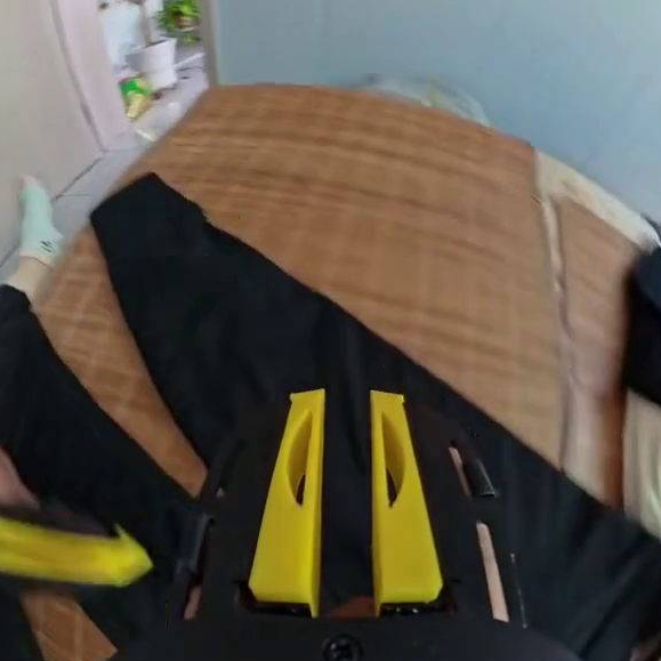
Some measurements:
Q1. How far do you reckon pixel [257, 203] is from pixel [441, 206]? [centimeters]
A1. It's about 27.2 cm.

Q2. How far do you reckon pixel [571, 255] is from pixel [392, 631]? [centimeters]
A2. It's about 60.6 cm.

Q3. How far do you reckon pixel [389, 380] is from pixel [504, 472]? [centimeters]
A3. It's about 15.5 cm.

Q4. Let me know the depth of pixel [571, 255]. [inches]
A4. Its depth is about 17.8 in.

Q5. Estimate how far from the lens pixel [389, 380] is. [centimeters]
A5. It's about 31.6 cm away.

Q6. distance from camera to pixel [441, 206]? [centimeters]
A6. It's roughly 47.3 cm from the lens.

